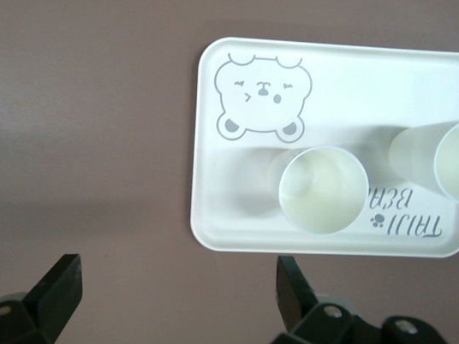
> Can you tell me the distance from the gripper's fingers to the cup near x=319, y=183?
1) 24 cm 2) 42 cm
1) 24 cm
> Need to align with the cream bear tray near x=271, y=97: what's my horizontal and vertical correction?
1) right: 9 cm; down: 10 cm 2) left: 9 cm; up: 10 cm 3) left: 9 cm; down: 10 cm 4) right: 9 cm; up: 10 cm
4) right: 9 cm; up: 10 cm
> What is the depth value of the cream bear tray?
1) 35 cm 2) 75 cm
1) 35 cm
